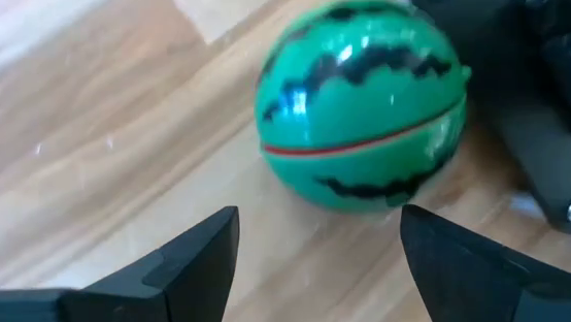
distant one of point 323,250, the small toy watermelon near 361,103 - point 323,250
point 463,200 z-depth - 150 mm
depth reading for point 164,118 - 122 mm
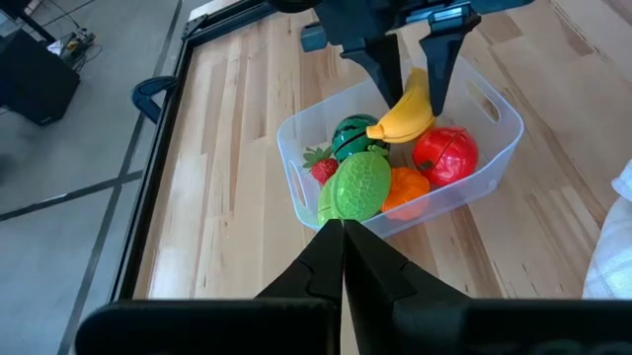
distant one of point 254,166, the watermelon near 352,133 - point 254,166
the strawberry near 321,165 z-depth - 360 mm
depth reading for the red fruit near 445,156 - 291 mm
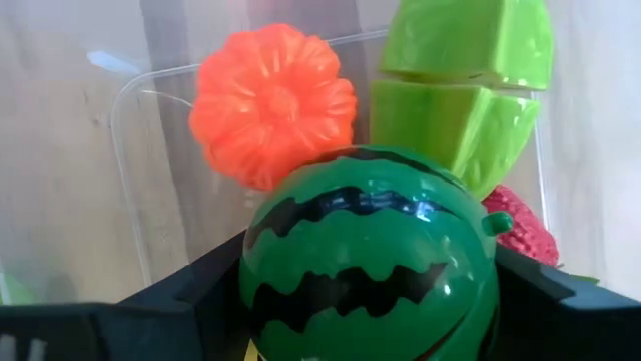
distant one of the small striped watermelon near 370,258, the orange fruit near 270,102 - the orange fruit
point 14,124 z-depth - 140 mm
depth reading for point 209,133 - 101 mm
